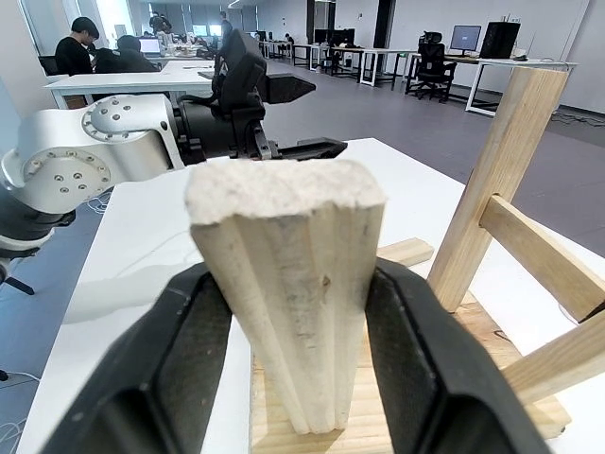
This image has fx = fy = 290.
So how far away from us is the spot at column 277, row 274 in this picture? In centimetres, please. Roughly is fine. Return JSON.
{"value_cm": 7}
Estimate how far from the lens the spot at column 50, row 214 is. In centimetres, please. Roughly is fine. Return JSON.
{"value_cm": 25}
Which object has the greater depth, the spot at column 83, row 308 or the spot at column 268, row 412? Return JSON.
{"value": "spot at column 83, row 308"}
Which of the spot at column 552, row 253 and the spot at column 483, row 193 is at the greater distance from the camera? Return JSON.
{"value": "spot at column 483, row 193"}
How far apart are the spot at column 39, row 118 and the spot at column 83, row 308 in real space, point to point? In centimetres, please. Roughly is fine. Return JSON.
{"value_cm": 20}
